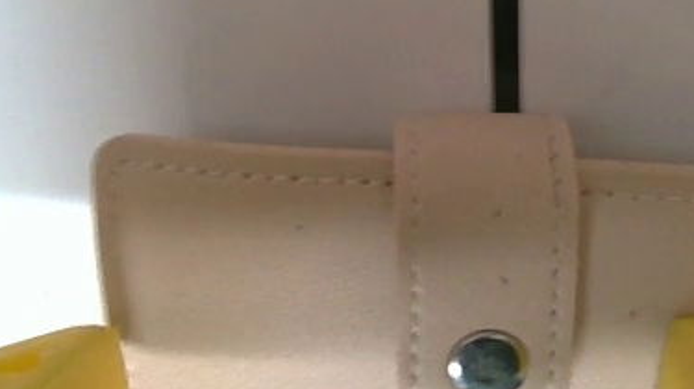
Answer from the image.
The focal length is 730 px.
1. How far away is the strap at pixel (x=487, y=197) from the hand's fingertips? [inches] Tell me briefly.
Right now, the strap at pixel (x=487, y=197) is 1.0 in from the gripper tips.
